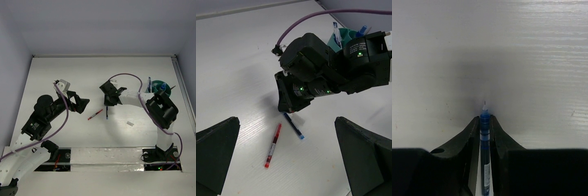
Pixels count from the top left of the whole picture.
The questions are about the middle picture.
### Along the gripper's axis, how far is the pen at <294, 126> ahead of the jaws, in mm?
145 millimeters

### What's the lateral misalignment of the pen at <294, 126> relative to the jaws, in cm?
1.0 centimeters to the right

